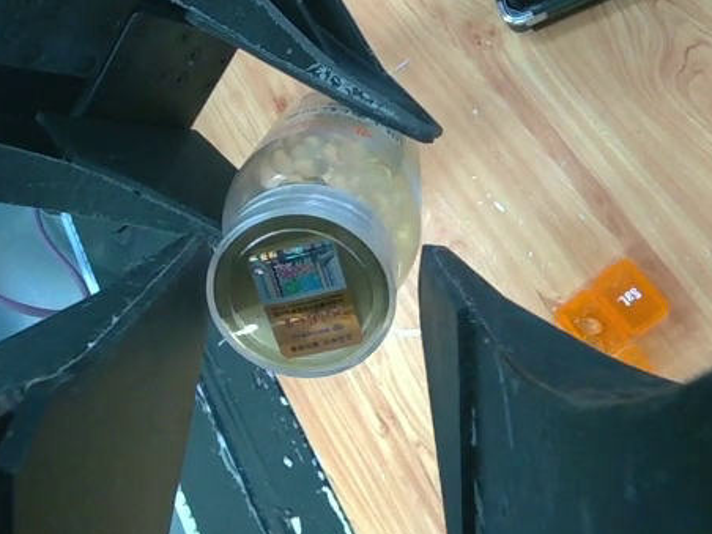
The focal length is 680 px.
Prompt: What's the distance to the bottle located at <320, 216> from the camera position in millimetres?
Response: ~137 millimeters

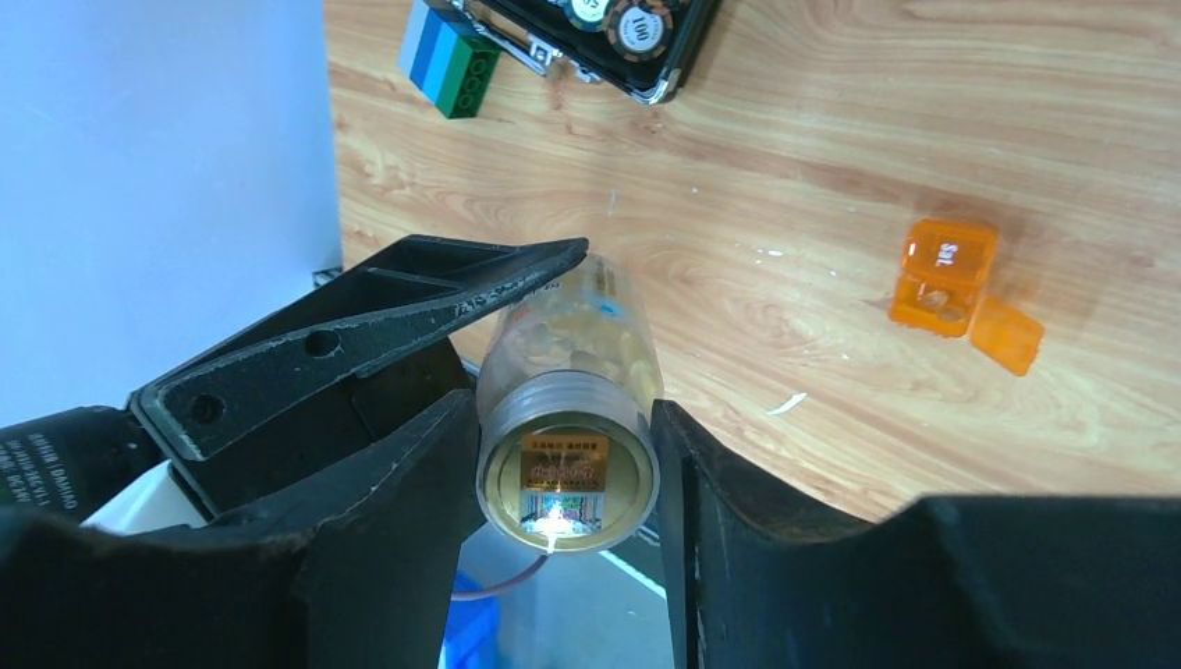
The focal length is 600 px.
Prompt: What's the distance to the bottle located at <571, 383> from the camera position in millimetres?
Response: ~132 millimeters

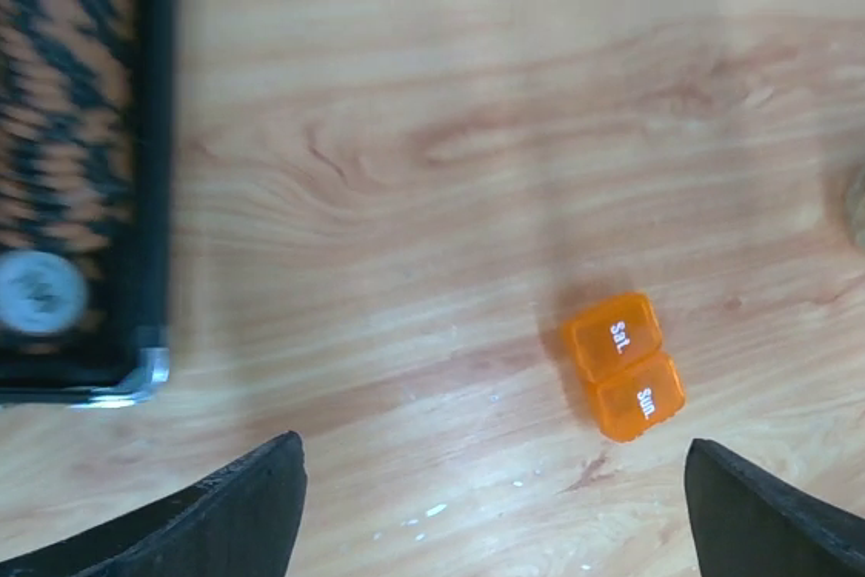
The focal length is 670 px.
Prompt: What's the distance to the orange pill box located at <613, 331> from the camera position in millimetres?
Response: ~283 millimeters

